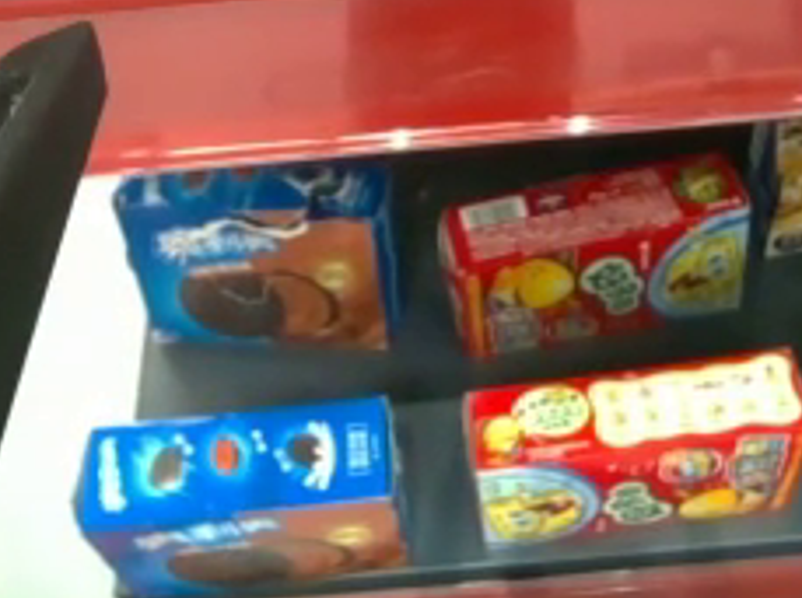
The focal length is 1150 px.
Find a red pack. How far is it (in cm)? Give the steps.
Position in the image: (600, 253)
Edge pixels: (450, 284), (748, 225)
Span in the image = √((748 - 450)² + (284 - 225)²) = 304 px
Physical span ≈ 14.9 cm
Distance = focal length × physical span / span in the image = 1150 × 14.9 / 304 = 56.4 cm
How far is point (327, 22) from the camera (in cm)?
22.8
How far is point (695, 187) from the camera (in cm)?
55.7
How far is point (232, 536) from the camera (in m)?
0.485
